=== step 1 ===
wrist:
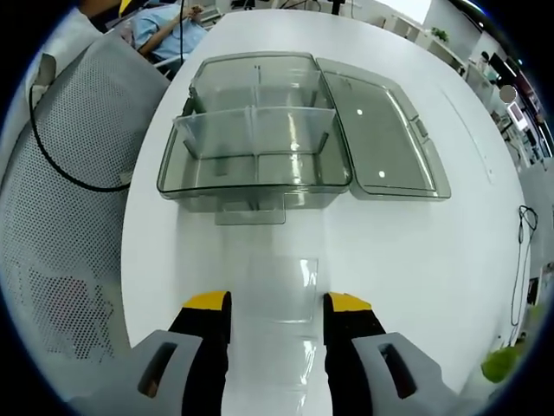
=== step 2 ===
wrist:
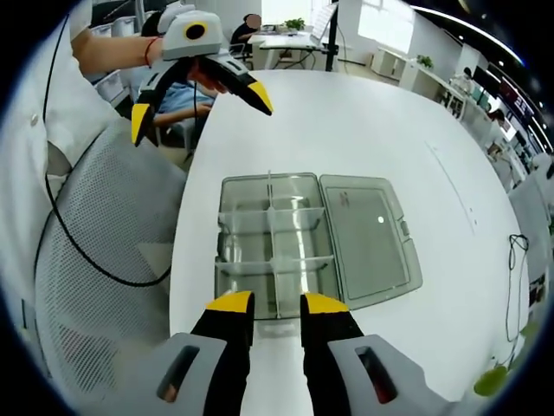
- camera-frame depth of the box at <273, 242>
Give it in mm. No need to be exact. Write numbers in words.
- two hundred twelve millimetres
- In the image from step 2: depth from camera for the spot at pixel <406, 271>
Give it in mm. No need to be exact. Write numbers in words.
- one hundred seventy-four millimetres
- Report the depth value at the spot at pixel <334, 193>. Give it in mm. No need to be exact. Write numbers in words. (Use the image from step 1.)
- ninety-seven millimetres
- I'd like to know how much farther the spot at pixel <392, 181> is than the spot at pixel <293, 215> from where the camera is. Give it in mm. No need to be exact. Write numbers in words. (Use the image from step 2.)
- seventy-six millimetres
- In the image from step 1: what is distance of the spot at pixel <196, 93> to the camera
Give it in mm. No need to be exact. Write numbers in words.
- one hundred twenty-one millimetres
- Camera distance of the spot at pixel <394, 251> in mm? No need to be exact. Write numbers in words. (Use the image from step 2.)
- one hundred ninety millimetres
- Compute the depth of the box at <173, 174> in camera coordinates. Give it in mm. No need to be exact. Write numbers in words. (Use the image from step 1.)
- one hundred one millimetres
